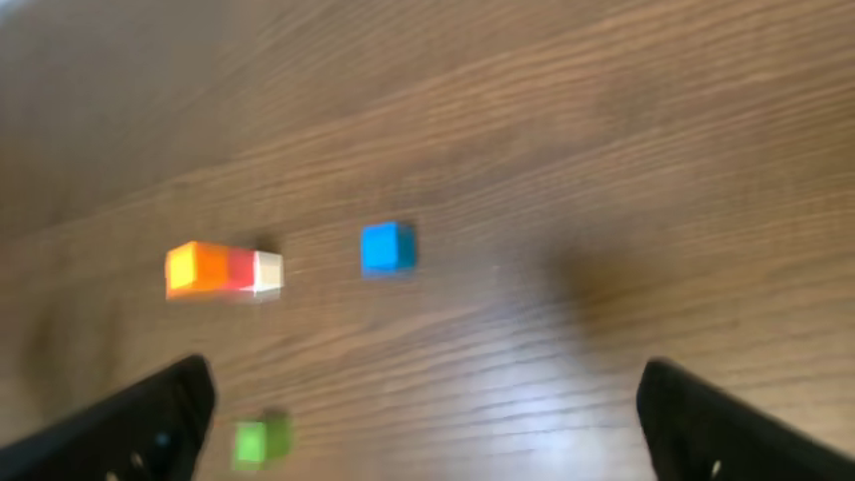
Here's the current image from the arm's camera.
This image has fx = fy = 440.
how far r the fingers from the blue cube
Write numbers in words.
One hundred eighty-two millimetres.
